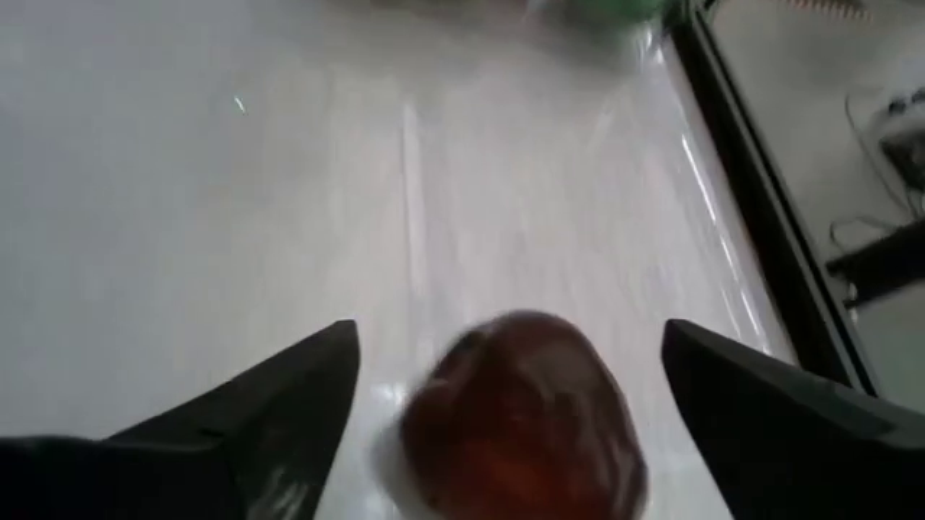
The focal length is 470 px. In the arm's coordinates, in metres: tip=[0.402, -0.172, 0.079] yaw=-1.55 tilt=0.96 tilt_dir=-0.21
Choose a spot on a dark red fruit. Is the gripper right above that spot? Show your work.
Dark red fruit: at (523, 412)
Spot straight below the gripper: (464, 384)
Offset right in the picture ≈ 0.014 m
Offset up in the picture ≈ -0.009 m
Picture right, in the arm's axes = (cos(yaw), sin(yaw)) = (cos(-1.55), sin(-1.55)) = (0.021, -1.000)
Picture up, in the arm's axes = (-sin(yaw), cos(yaw)) = (1.000, 0.021)
Move = offset right × picture right + offset up × picture up = 0.014 × (0.021, -1.000) + (-0.009) × (1.000, 0.021) = (-0.009, -0.014) m
Target = tip + move = (0.402, -0.172) + (-0.009, -0.014) = (0.393, -0.186) m
Distance to move = √((-0.009)² + (-0.014)²) = 0.017 m
Lined up (within 0.02 m)? 0.017 < 0.02, so yes
